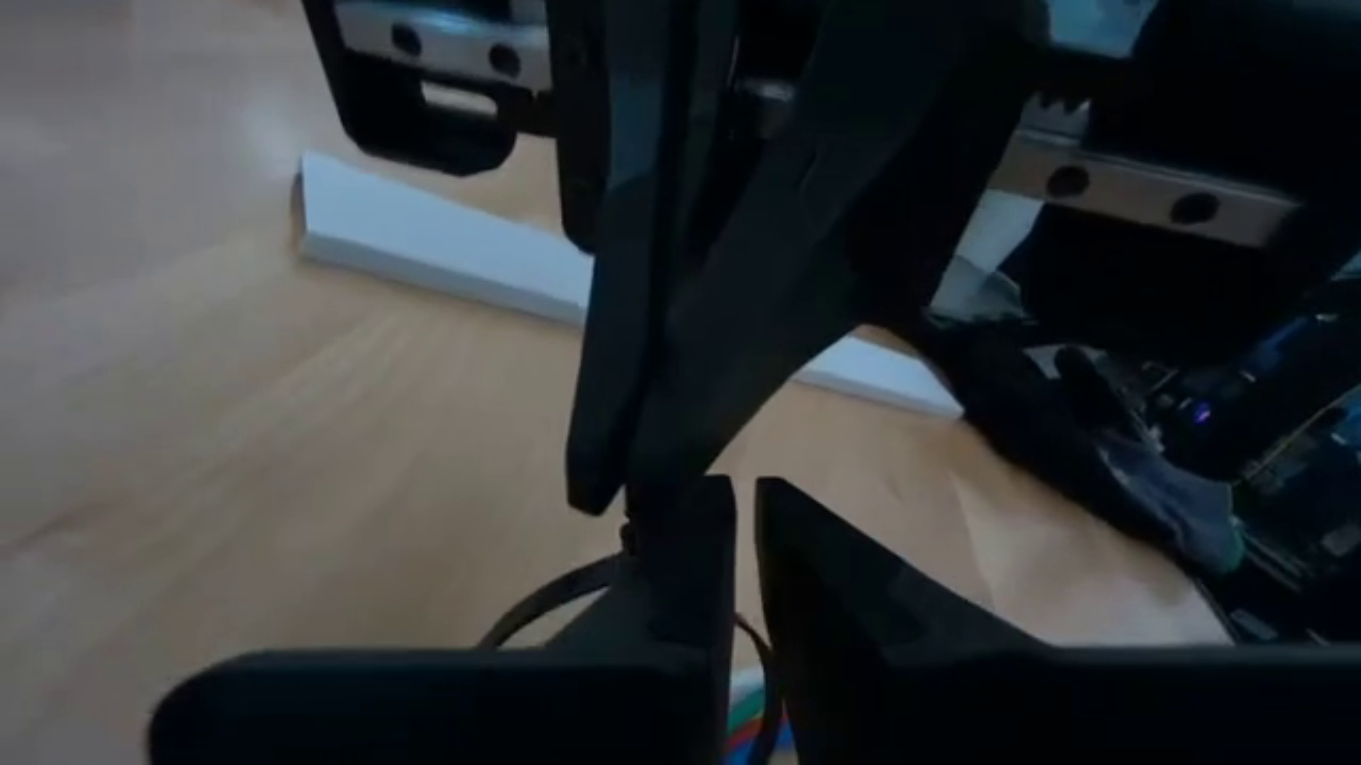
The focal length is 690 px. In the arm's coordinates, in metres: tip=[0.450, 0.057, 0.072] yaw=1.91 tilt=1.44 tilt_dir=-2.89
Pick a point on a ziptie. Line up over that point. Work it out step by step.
Ziptie: pixel (558, 602)
Spot straight below the gripper: (545, 739)
Error right in the picture ≈ -0.008 m
Error up in the picture ≈ 0.021 m
Picture right, in the arm's axes = (cos(yaw), sin(yaw)) = (cos(1.91), sin(1.91)) = (-0.333, 0.943)
Picture up, in the arm's axes = (-sin(yaw), cos(yaw)) = (-0.943, -0.333)
Move = error right × picture right + error up × picture up = -0.008 × (-0.333, 0.943) + 0.021 × (-0.943, -0.333) = (-0.017, -0.015) m
Goal = tip + move = (0.450, 0.057) + (-0.017, -0.015) = (0.433, 0.042) m
Length of the move = √((-0.017)² + (-0.015)²) = 0.023 m
Lined up before the move (within 0.02 m)? 0.023 ≥ 0.02, so no
